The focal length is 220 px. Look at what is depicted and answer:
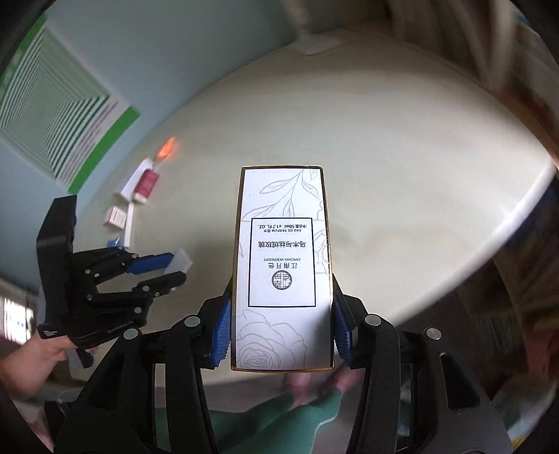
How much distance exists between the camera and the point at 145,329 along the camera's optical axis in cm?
24.8

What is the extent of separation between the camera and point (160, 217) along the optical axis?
0.329 metres

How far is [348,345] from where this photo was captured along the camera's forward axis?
72 millimetres

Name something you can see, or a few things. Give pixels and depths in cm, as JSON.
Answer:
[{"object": "white perfume box", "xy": [283, 269], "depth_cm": 10.5}, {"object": "tabletop", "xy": [402, 175], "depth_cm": 19.8}]

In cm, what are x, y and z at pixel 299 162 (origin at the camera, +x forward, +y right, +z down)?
(25.5, 2.2, -8.0)

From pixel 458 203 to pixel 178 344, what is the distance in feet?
0.810

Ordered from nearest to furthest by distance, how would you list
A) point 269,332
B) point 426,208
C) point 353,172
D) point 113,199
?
point 269,332 → point 426,208 → point 353,172 → point 113,199

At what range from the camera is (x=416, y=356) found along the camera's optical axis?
2.41 inches

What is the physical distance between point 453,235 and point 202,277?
27.7cm

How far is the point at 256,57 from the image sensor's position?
1.594 ft

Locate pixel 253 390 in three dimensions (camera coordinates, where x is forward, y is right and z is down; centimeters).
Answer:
(16.9, -2.9, 16.5)

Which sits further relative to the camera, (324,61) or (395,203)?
(324,61)

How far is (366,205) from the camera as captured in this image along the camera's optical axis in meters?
0.202

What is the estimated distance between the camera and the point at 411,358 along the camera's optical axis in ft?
0.201

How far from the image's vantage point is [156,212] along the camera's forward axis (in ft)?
1.109

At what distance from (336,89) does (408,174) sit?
19.9 centimetres

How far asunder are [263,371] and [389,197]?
7.38 inches
